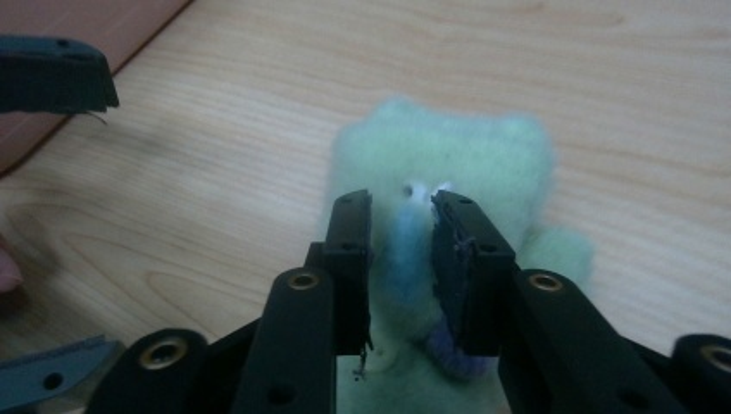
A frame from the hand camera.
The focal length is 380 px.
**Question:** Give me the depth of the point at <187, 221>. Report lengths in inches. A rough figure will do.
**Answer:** Depth: 7 inches.

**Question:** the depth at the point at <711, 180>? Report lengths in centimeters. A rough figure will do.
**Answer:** The point at <711, 180> sits about 15 centimeters away.

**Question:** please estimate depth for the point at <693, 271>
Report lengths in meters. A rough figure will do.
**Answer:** About 0.14 meters.

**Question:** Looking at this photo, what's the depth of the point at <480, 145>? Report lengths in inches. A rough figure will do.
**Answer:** Somewhere near 4 inches.

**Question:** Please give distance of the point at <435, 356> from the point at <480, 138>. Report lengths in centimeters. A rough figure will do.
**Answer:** The distance is about 5 centimeters.

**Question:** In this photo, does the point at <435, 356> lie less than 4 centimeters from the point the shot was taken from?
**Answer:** no

